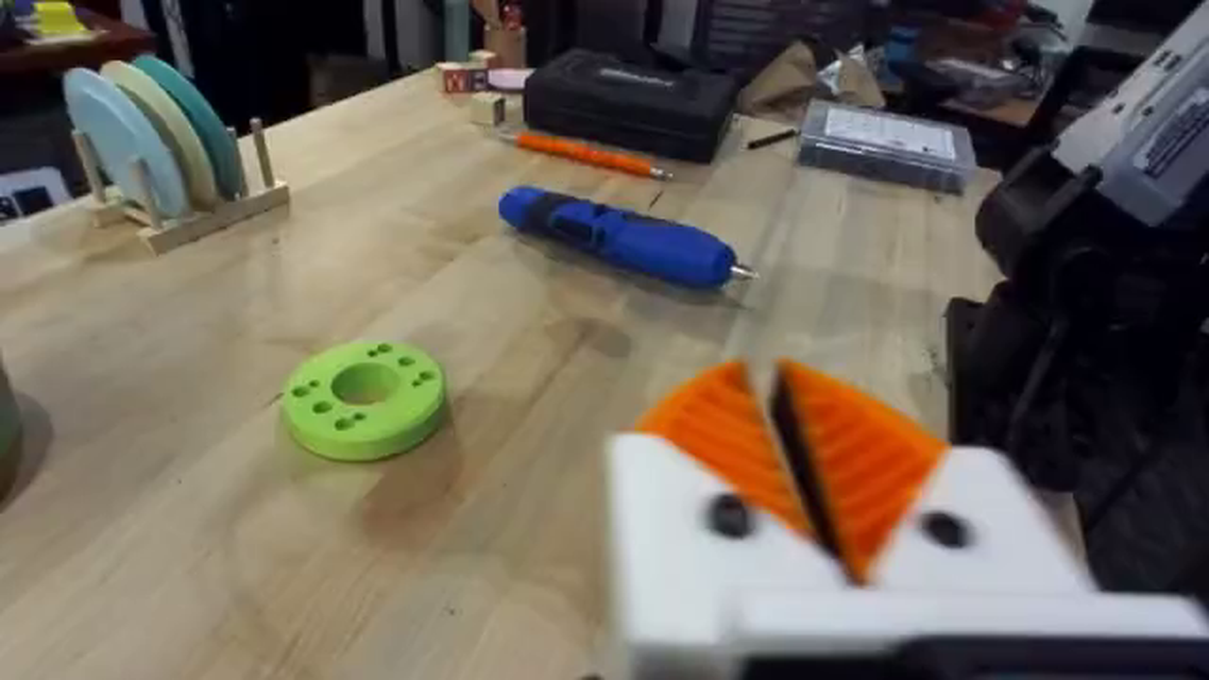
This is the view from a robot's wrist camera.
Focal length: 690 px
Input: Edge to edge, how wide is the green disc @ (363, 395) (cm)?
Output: Close to 8.6 cm.
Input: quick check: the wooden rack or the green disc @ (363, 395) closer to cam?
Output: Going with the green disc.
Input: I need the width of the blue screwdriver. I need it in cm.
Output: Roughly 4.2 cm.
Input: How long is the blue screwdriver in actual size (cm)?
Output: It's about 22.1 cm long.
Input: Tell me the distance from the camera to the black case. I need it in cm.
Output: The black case sits about 75.6 cm away.
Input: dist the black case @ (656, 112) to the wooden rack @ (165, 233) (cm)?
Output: About 48.8 cm apart.
